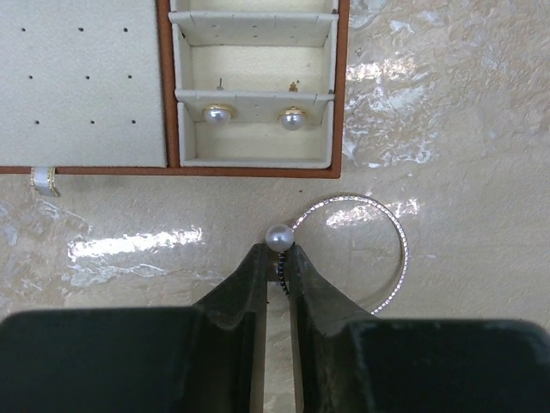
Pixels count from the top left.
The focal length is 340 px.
Which is nearest the camera out of the point at x=53, y=167 and the point at x=30, y=186? Answer: The point at x=53, y=167
The point at x=69, y=281: less than 0.21m from camera? True or false? Answer: True
How far is the point at x=23, y=288 from where the picture was taken? Use meters. Answer: 0.156m
If I'm looking through this camera, how far away is the point at x=244, y=254? Use meters. Answer: 0.153m
does the camera sit more than 0.07m from the point at x=13, y=302
True or false? Answer: True
The point at x=217, y=44 from the point at x=69, y=281, distance? Use meters. Answer: 0.125m
In this picture, how far from the camera is the point at x=217, y=44? Use meters. Answer: 0.129m
